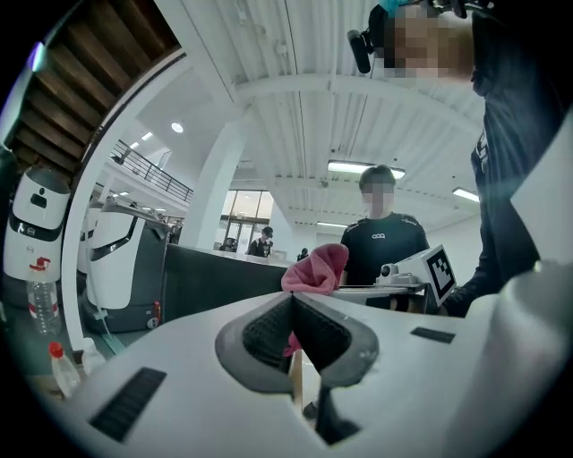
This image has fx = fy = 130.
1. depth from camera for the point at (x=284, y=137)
191.2 centimetres
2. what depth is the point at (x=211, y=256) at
30.3 centimetres
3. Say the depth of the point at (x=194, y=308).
29.3 centimetres
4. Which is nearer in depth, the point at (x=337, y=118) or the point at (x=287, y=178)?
the point at (x=337, y=118)
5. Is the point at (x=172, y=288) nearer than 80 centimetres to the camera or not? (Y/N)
Y
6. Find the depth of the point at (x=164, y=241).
106.6 centimetres
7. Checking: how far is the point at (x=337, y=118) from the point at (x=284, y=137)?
85.9 centimetres
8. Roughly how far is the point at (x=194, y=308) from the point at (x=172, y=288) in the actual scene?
9.5 centimetres
